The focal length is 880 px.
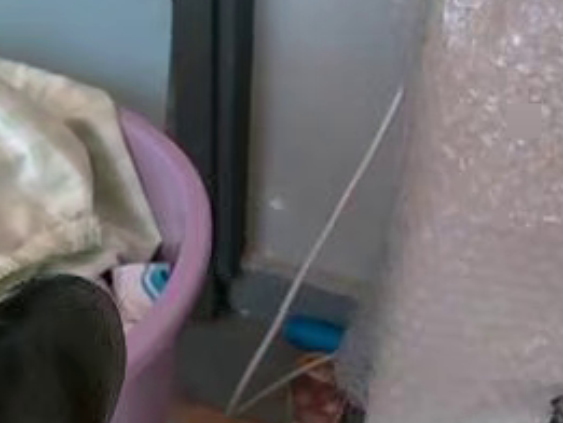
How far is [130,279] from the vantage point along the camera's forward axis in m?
0.48

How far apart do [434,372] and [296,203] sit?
2.145 ft

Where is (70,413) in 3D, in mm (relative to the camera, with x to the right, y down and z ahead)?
(-21, 20, 88)

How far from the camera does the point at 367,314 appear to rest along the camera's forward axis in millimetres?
511

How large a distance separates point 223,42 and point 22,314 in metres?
0.93

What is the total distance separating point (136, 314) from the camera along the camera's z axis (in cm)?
46.7

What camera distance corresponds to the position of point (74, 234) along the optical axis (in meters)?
0.47

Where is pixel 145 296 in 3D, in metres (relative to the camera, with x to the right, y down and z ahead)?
(-0.072, 0.046, 0.474)

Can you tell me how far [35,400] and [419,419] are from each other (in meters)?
0.46

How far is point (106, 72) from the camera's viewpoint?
63.9 centimetres

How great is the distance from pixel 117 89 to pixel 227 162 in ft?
1.43

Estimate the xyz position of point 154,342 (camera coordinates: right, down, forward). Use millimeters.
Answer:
(-55, 58, 386)

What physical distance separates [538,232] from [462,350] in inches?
3.77

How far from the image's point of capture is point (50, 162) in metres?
0.48

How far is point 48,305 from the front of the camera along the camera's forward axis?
0.295ft

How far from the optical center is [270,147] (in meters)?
1.10

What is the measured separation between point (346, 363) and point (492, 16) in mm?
249

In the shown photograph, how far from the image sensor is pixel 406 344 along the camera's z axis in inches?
19.02
